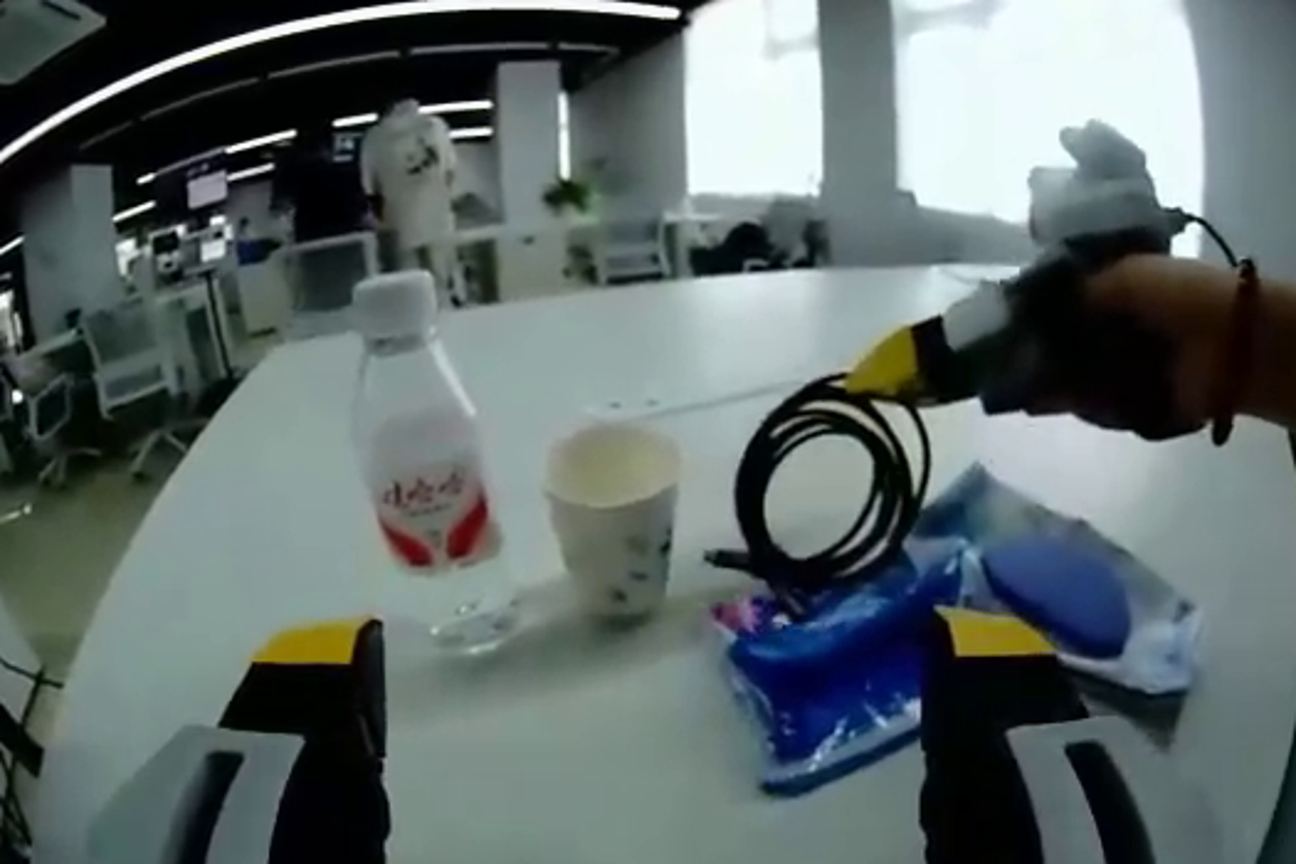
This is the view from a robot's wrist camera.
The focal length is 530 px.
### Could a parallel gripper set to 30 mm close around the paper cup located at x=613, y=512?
no

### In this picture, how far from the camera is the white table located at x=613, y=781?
16.6 cm

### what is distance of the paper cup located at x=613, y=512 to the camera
21.0 cm

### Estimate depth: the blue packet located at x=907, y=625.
20.5 cm

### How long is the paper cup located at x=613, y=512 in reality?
9.7 cm

